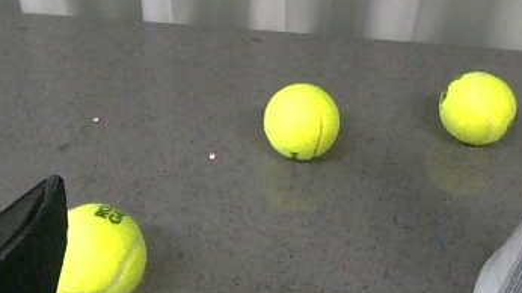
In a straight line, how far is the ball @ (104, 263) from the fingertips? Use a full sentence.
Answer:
Measured from the fingertips, the ball @ (104, 263) is 29.9 centimetres away.
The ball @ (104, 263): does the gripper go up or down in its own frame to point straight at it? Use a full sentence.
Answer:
In gripper coordinates, pointing straight at the ball @ (104, 263) requires the gripper to move down.
